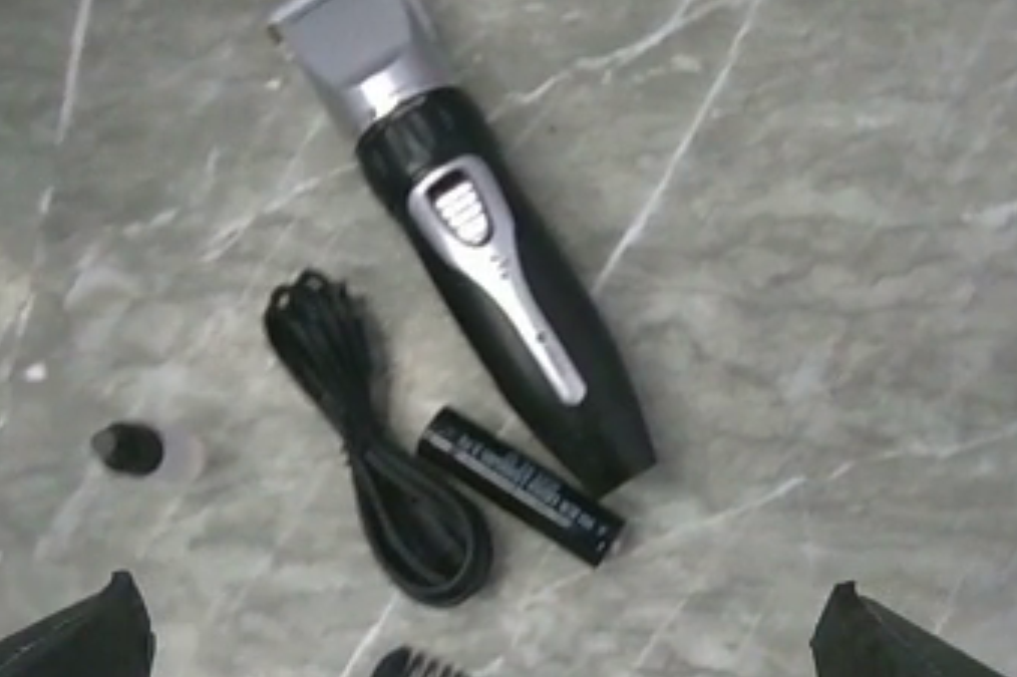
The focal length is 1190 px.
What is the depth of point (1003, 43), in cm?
35.9
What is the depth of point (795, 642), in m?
0.355
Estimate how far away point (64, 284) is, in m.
0.385
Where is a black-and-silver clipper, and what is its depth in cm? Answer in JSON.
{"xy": [359, 34], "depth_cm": 34.4}
